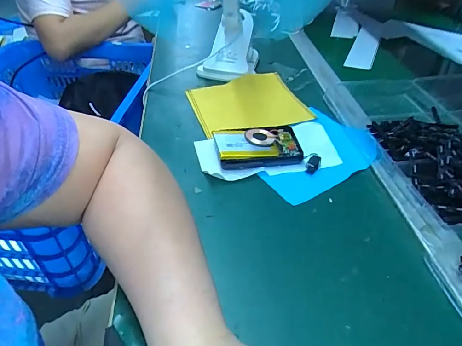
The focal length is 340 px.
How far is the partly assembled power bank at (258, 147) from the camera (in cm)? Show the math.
Edge pixels: (217, 151), (300, 144)
Physical size ≈ 10.9 cm
Size in pixels = √((300 - 217)² + (151 - 144)²) = 83 px
Depth = focal length · physical size / size in pixels = 340 · 10.9 / 83 = 44.7 cm
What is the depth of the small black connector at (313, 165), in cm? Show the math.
Edge pixels: (315, 154), (310, 174)
Physical size ≈ 2.6 cm
Size in pixels = √((315 - 310)² + (174 - 154)²) = 21 px
Depth = focal length · physical size / size in pixels = 340 · 2.6 / 21 = 42.1 cm
